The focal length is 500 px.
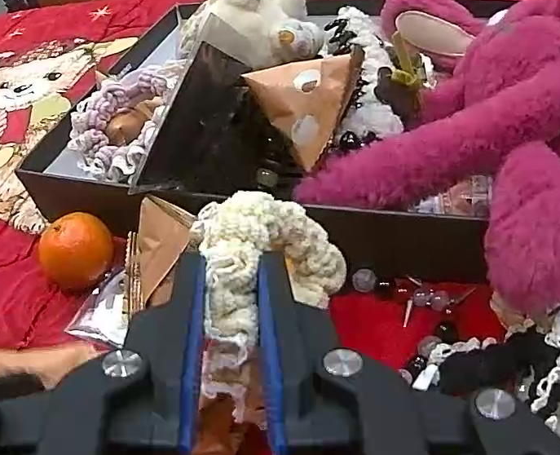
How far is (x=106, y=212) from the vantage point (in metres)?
0.24

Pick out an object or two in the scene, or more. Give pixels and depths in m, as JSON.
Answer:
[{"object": "cream crocheted scrunchie", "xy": [236, 267], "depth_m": 0.124}]

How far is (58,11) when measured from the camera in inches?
21.61

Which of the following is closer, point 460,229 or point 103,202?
point 460,229

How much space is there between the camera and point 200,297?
10.5 cm

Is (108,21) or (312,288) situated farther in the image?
(108,21)

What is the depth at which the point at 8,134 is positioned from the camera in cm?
35.1

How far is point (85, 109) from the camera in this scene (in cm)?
25.2

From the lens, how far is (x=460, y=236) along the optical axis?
18.4cm

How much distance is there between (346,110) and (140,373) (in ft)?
0.54

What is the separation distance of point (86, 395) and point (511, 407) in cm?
6.9

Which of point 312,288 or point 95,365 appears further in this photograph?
point 312,288

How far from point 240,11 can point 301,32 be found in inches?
1.35

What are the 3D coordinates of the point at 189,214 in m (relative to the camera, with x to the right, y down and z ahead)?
(-0.038, -0.005, 0.210)

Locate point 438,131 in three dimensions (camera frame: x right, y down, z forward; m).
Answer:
(0.060, -0.034, 0.180)

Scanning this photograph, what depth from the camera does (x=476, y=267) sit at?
19.4cm

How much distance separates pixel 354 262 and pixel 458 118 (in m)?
0.07

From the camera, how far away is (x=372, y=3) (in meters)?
0.33
